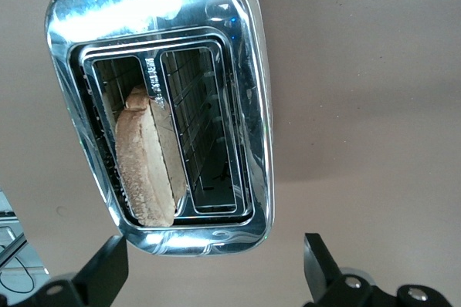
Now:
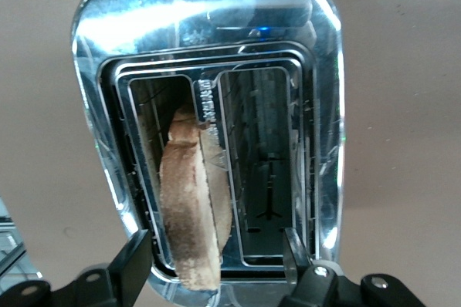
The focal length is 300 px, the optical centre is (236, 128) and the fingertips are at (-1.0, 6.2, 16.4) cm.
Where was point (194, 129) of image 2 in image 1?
[145, 98]
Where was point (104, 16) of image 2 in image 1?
[69, 11]
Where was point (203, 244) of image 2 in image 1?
[150, 183]
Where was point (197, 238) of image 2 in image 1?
[144, 178]
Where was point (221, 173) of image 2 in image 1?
[171, 136]
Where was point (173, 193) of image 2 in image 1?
[124, 144]
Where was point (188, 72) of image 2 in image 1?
[136, 53]
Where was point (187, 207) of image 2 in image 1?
[135, 153]
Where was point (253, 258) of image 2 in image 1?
[204, 208]
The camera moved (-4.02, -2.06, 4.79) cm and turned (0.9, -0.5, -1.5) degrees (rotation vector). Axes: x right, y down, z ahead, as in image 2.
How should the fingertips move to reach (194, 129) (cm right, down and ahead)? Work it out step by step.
In image 1: (145, 98)
Lens distortion: small
Corrected for the turn = (145, 98) rotated by (-0.9, 0.5, 1.5) degrees = (149, 100)
Disparity in x = 149 − 194 = -45 px
Pixels from centre = 149 − 236 = -87 px
Depth = (focal length × move right − pixels from centre × move ahead) ÷ disparity = (300 × (-4.02) − (-87) × 4.79) ÷ (-45) = (-1206 − (-416.73)) ÷ (-45) = -789.27 ÷ (-45) = 17.5 cm
Right of the camera = (x − centre x) × depth ÷ focal length = (194 − 236) × 17.5 ÷ 300 = -2.5 cm
Down from the camera = (y − centre y) × depth ÷ focal length = (129 − 128) × 17.5 ÷ 300 = 0.1 cm
Offset = (right, down, depth) − fingertips = (-2.5, 0.1, 17.5) − (-1.0, 6.2, 16.4) = (-1.5, -6.1, 1.1) cm
Would closing now pinch that exact spot? no
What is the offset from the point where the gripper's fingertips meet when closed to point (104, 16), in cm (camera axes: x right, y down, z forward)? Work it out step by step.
In image 1: (69, 11)
Lens distortion: small
Corrected for the turn = (69, 11) rotated by (-0.9, 0.5, 1.5) degrees = (76, 13)
Disparity in x = 76 − 104 = -28 px
Pixels from centre = 76 − 236 = -160 px
Depth = (focal length × move right − pixels from centre × move ahead) ÷ disparity = (300 × (-4.02) − (-160) × 4.79) ÷ (-28) = (-1206 − (-766.4)) ÷ (-28) = -439.6 ÷ (-28) = 15.7 cm
Right of the camera = (x − centre x) × depth ÷ focal length = (104 − 236) × 15.7 ÷ 300 = -6.9 cm
Down from the camera = (y − centre y) × depth ÷ focal length = (16 − 128) × 15.7 ÷ 300 = -5.9 cm
Offset = (right, down, depth) − fingertips = (-6.9, -5.9, 15.7) − (-1.0, 6.2, 16.4) = (-5.9, -12.1, -0.7) cm
Would closing now pinch that exact spot? no
